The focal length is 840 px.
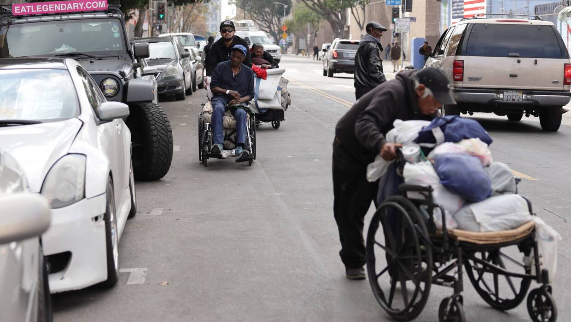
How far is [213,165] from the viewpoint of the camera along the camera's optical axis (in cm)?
1095

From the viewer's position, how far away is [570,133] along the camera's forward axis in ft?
49.4

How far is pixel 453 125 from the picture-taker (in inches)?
180

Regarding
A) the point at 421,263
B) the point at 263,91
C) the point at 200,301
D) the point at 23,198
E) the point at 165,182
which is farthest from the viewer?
the point at 263,91

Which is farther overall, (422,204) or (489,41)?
(489,41)

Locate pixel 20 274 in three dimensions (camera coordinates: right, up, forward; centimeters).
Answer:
(-85, -36, 268)

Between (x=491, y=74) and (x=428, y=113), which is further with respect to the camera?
(x=491, y=74)

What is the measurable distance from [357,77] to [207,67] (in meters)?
2.15

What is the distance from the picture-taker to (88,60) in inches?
462

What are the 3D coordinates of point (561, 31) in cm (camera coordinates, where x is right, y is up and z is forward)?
(1135, 533, 3466)

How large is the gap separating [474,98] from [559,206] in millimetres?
6325

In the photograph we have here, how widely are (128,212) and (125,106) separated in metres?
0.95

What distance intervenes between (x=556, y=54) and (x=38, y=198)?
13.3 metres

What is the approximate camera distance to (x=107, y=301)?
5.16 metres

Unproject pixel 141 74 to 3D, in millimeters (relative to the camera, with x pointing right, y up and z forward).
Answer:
(-2308, 1392, 13516)

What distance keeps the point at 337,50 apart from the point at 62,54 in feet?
81.5

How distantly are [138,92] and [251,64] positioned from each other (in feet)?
11.1

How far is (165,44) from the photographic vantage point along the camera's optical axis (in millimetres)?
22562

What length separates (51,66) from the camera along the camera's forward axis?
666 centimetres

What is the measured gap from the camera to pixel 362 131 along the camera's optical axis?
15.8ft

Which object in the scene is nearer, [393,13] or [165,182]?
[165,182]

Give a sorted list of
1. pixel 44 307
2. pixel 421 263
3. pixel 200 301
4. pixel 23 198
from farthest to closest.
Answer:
pixel 200 301
pixel 421 263
pixel 44 307
pixel 23 198

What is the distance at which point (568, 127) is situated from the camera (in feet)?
53.4
